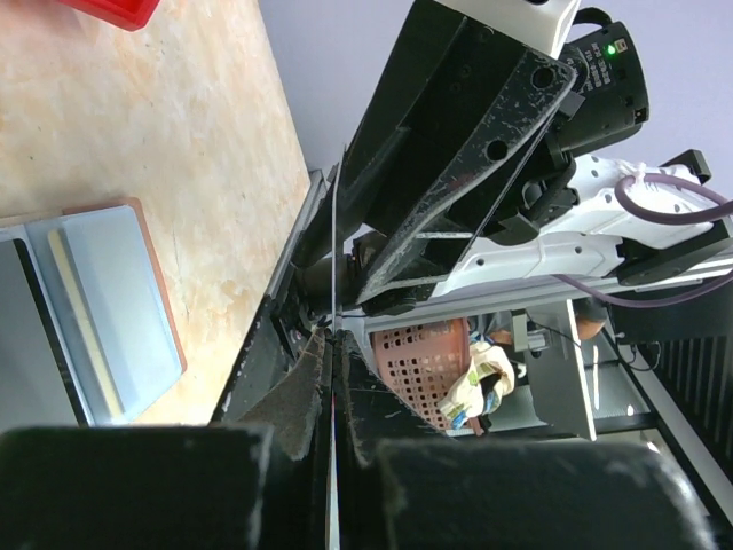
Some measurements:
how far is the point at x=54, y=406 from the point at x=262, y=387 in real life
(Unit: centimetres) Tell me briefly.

23.3 cm or so.

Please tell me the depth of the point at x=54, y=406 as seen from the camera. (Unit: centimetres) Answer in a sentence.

The depth is 18.0 cm.

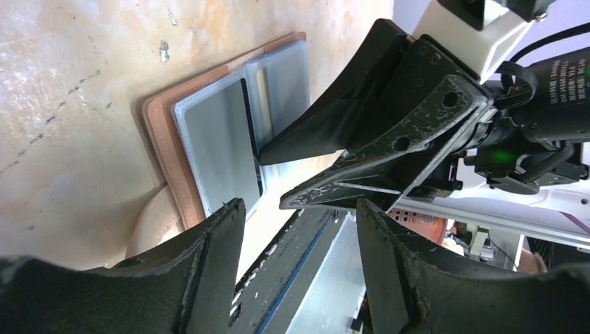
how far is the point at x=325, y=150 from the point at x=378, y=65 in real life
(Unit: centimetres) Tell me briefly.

7.3 cm or so.

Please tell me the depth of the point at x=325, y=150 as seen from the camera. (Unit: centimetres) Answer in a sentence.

The depth is 23.2 cm.

